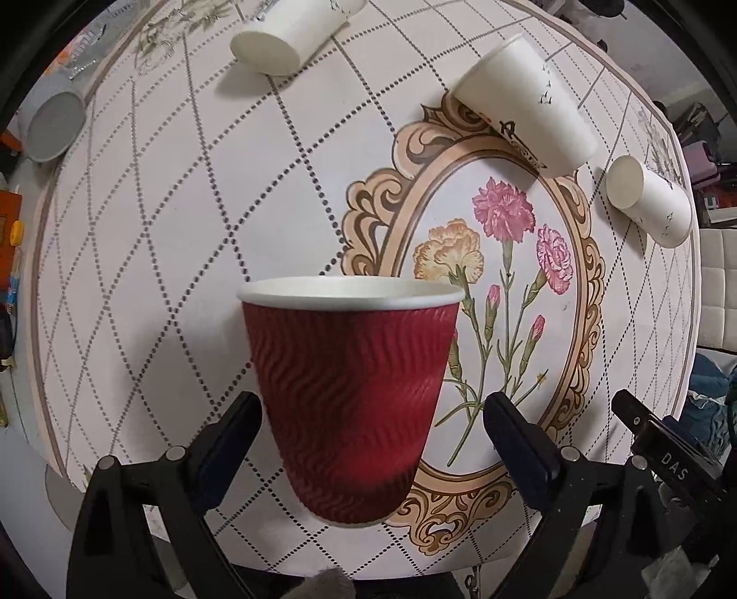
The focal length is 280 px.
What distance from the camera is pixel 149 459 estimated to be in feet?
0.483

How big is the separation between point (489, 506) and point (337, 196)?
262mm

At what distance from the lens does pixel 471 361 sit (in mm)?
169

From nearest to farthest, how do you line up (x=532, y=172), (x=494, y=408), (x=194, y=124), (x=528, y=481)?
(x=528, y=481), (x=494, y=408), (x=194, y=124), (x=532, y=172)

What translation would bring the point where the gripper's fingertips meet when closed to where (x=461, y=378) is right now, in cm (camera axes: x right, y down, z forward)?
(5.8, 0.8, 3.9)

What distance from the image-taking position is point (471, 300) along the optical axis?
0.547 feet

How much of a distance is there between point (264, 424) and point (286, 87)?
0.225 meters

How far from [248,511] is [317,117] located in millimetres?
281

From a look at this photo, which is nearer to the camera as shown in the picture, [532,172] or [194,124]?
[194,124]

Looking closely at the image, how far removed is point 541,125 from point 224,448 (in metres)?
0.219

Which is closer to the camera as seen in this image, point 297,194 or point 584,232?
point 297,194

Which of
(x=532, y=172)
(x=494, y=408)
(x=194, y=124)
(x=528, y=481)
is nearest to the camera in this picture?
(x=528, y=481)

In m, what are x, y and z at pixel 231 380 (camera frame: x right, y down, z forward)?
(-0.084, 0.042, 0.153)

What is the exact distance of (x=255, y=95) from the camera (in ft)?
0.460

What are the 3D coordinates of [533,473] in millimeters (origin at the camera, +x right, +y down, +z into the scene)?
(51, 50, 66)

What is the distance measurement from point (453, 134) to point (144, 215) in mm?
217

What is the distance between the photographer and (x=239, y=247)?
148mm

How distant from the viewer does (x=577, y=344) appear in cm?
18.0

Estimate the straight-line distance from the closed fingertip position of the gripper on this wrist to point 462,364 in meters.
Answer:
0.069

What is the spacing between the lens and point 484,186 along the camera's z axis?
162mm

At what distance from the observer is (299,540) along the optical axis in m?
0.165

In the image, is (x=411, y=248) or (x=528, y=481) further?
(x=411, y=248)

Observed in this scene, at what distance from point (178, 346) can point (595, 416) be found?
344mm

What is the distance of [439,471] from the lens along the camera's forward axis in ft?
0.566

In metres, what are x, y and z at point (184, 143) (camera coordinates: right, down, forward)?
(-0.128, -0.115, 0.137)

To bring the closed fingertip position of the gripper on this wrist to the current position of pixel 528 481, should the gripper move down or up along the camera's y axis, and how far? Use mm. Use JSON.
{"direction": "down", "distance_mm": 20}

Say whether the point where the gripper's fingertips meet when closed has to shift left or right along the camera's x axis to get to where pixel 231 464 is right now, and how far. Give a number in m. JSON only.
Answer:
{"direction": "left", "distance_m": 0.048}
